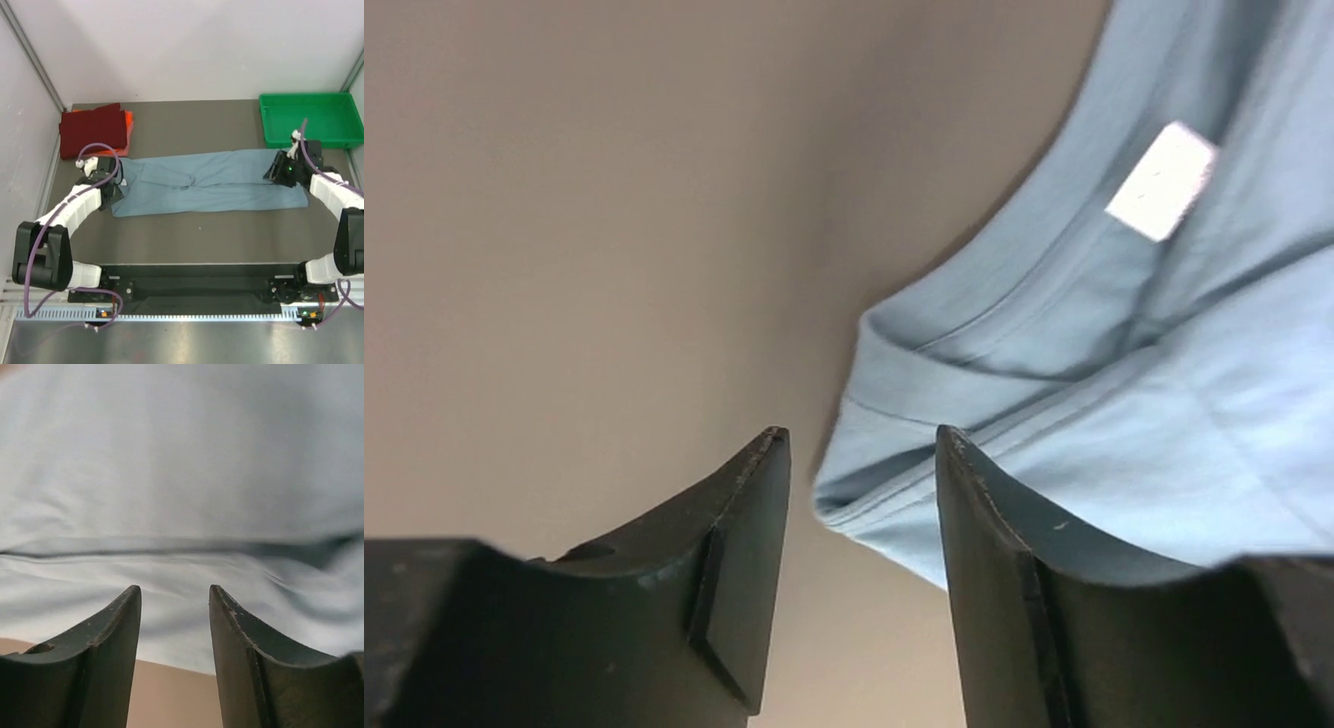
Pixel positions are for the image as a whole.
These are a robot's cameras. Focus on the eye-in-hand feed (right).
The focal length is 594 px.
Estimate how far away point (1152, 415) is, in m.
0.170
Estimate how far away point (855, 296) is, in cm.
17.4
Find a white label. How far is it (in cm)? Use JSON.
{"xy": [1164, 180], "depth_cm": 15.3}
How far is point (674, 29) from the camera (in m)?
0.156
